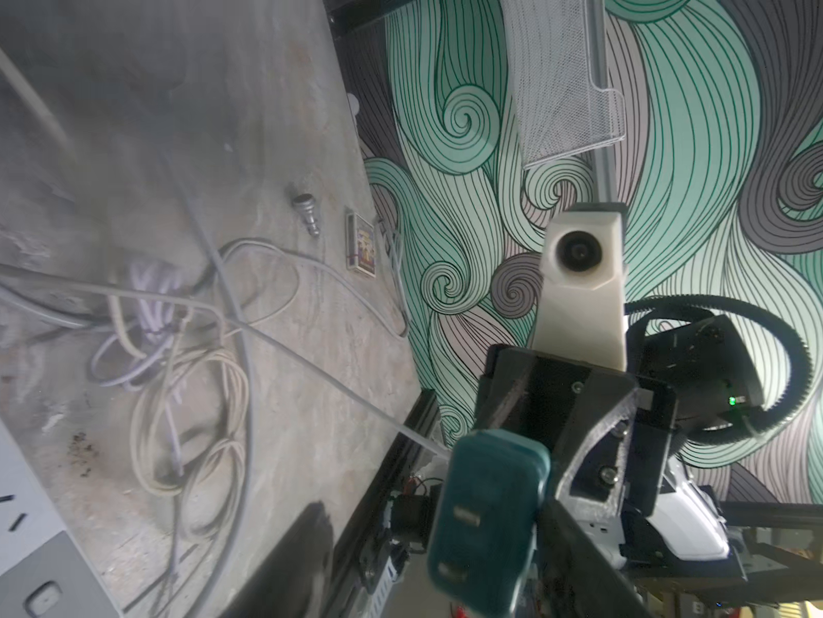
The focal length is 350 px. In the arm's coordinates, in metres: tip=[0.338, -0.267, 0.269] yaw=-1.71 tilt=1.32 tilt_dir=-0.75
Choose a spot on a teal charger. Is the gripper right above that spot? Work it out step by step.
Teal charger: pixel (479, 554)
Where the gripper would land: (25, 502)
Error right in the image ≈ 0.007 m
Error up in the image ≈ -0.009 m
Image right, in the arm's axes = (cos(yaw), sin(yaw)) = (cos(-1.71), sin(-1.71)) = (-0.139, -0.990)
Image up, in the arm's axes = (-sin(yaw), cos(yaw)) = (0.990, -0.139)
Move = error right × image right + error up × image up = 0.007 × (-0.139, -0.990) + (-0.009) × (0.990, -0.139) = (-0.010, -0.006) m
Target = tip + move = (0.338, -0.267) + (-0.010, -0.006) = (0.328, -0.273) m
Distance to move = √((-0.010)² + (-0.006)²) = 0.012 m
Lined up (within 0.02 m)? 0.012 < 0.02, so yes
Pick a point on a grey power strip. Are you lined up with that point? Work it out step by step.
Grey power strip: pixel (20, 559)
Where the gripper would land: (25, 502)
Error right in the image ≈ 0.007 m
Error up in the image ≈ -0.024 m
Image right, in the arm's axes = (cos(yaw), sin(yaw)) = (cos(-1.71), sin(-1.71)) = (-0.139, -0.990)
Image up, in the arm's axes = (-sin(yaw), cos(yaw)) = (0.990, -0.139)
Move = error right × image right + error up × image up = 0.007 × (-0.139, -0.990) + (-0.024) × (0.990, -0.139) = (-0.025, -0.004) m
Target = tip + move = (0.338, -0.267) + (-0.025, -0.004) = (0.313, -0.271) m
Distance to move = √((-0.025)² + (-0.004)²) = 0.025 m
Lined up (within 0.02 m)? 0.025 ≥ 0.02, so no
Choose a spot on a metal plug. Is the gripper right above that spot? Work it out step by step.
Metal plug: pixel (304, 202)
Where the gripper would land: (25, 502)
Error right in the image ≈ 0.149 m
Error up in the image ≈ 0.318 m
Image right, in the arm's axes = (cos(yaw), sin(yaw)) = (cos(-1.71), sin(-1.71)) = (-0.139, -0.990)
Image up, in the arm's axes = (-sin(yaw), cos(yaw)) = (0.990, -0.139)
Move = error right × image right + error up × image up = 0.149 × (-0.139, -0.990) + 0.318 × (0.990, -0.139) = (0.294, -0.192) m
Target = tip + move = (0.338, -0.267) + (0.294, -0.192) = (0.632, -0.459) m
Distance to move = √(0.294² + (-0.192)²) = 0.351 m
Lined up (within 0.02 m)? 0.351 ≥ 0.02, so no
